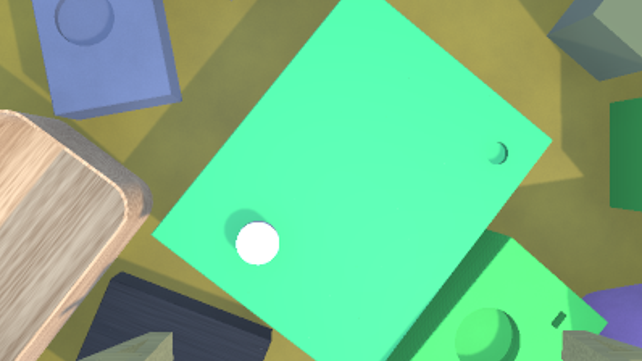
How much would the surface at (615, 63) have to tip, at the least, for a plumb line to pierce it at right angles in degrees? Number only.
90
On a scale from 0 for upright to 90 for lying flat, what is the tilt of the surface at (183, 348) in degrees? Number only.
90
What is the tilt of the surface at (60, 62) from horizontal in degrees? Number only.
0
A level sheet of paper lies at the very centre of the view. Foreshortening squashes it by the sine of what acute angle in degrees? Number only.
84
